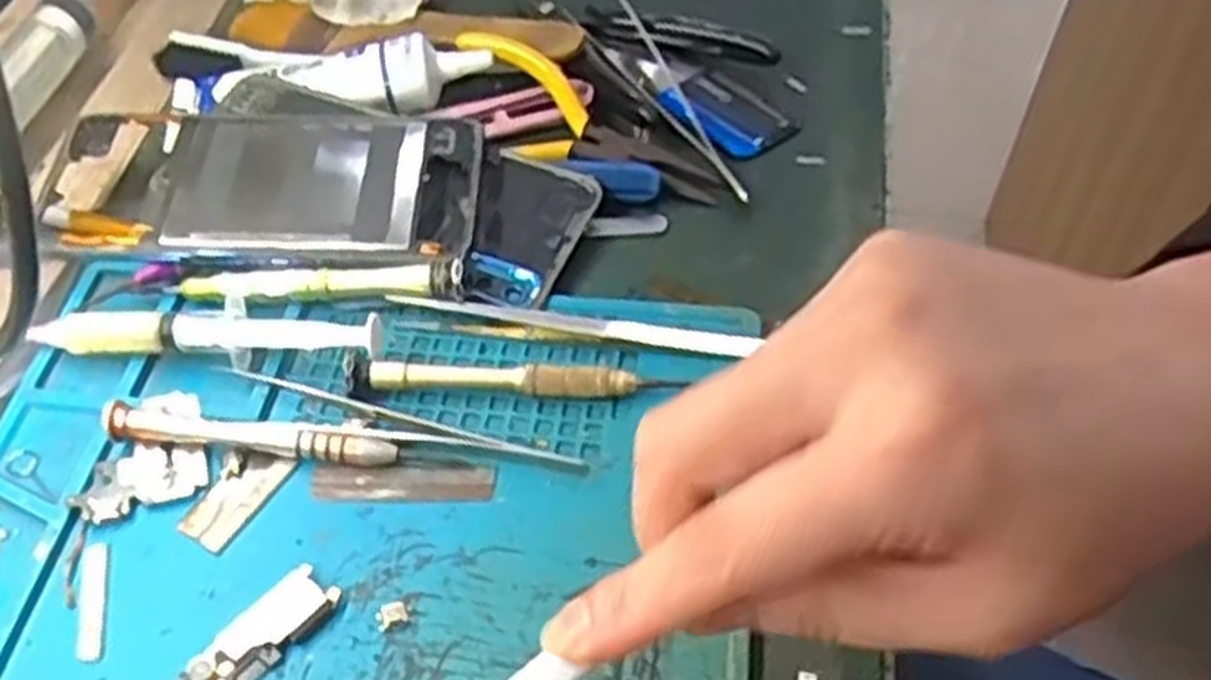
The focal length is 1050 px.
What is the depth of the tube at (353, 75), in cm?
43.4
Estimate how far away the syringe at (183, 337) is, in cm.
36.0
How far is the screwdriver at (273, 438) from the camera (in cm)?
33.5
